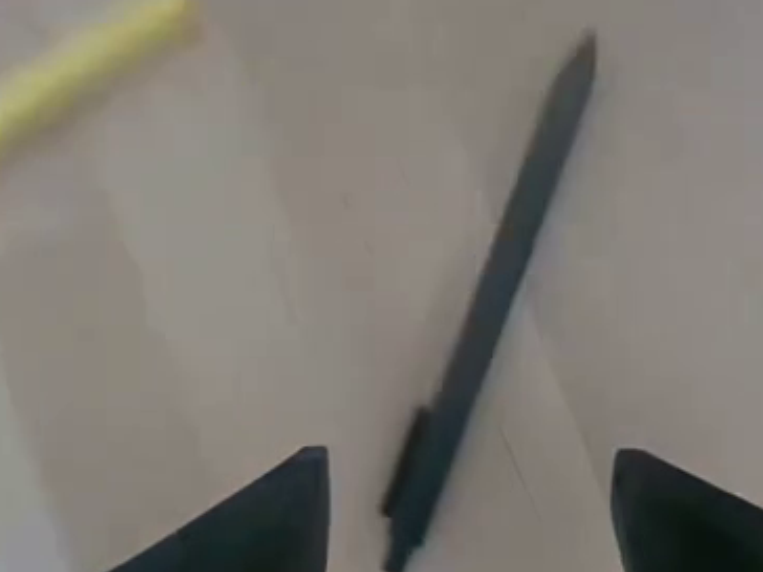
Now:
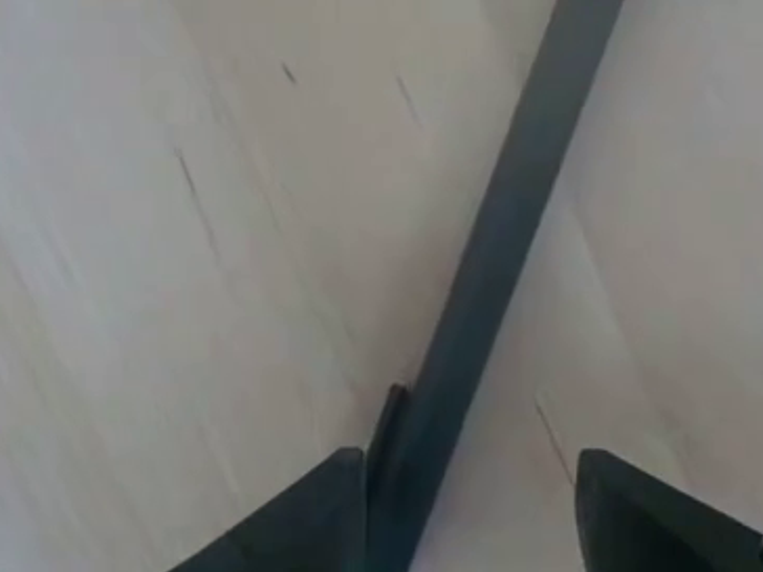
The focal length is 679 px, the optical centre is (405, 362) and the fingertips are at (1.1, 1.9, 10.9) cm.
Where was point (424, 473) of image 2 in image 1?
[436, 467]
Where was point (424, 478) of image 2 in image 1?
[436, 471]
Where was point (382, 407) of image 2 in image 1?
[409, 421]
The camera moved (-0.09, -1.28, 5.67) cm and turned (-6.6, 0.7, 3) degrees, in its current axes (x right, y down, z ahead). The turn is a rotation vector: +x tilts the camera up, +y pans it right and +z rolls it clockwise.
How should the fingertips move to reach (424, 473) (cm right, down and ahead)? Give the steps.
Same point in image 1: (436, 467)
Lens distortion: small
Without the rotation = (436, 467) rotated by (6.6, -0.7, -3) degrees = (431, 386)
Parallax in y = 386 − 473 = -87 px
Pixels from centre = 386 − 362 = 24 px
Depth = (focal length × move down − pixels from centre × move ahead) ÷ parallax = (679 × (-1.28) − 24 × 5.67) ÷ (-87) = (-869.12 − 136.08) ÷ (-87) = -1005.2 ÷ (-87) = 11.6 cm
Right of the camera = (x − centre x) × depth ÷ focal length = (424 − 405) × 11.6 ÷ 679 = 0.3 cm
Down from the camera = (y − centre y) × depth ÷ focal length = (473 − 362) × 11.6 ÷ 679 = 1.9 cm
From the fingertips = (right, down, depth) − fingertips = (0.3, 1.9, 11.6) − (1.1, 1.9, 10.9) = (-0.8, 0.0, 0.7) cm
Is that point where the fingertips would close? maybe
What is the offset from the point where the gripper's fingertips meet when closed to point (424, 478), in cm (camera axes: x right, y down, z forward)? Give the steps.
Same point in image 1: (436, 471)
Lens distortion: small
Without the rotation = (436, 471) rotated by (6.6, -0.7, -3) degrees = (431, 390)
Parallax in y = 390 − 478 = -88 px
Pixels from centre = 390 − 362 = 28 px
Depth = (focal length × move down − pixels from centre × move ahead) ÷ parallax = (679 × (-1.28) − 28 × 5.67) ÷ (-88) = (-869.12 − 158.76) ÷ (-88) = -1027.88 ÷ (-88) = 11.7 cm
Right of the camera = (x − centre x) × depth ÷ focal length = (424 − 405) × 11.7 ÷ 679 = 0.3 cm
Down from the camera = (y − centre y) × depth ÷ focal length = (478 − 362) × 11.7 ÷ 679 = 2.0 cm
From the fingertips = (right, down, depth) − fingertips = (0.3, 2.0, 11.7) − (1.1, 1.9, 10.9) = (-0.8, 0.1, 0.8) cm
Is that point where the fingertips would close? maybe
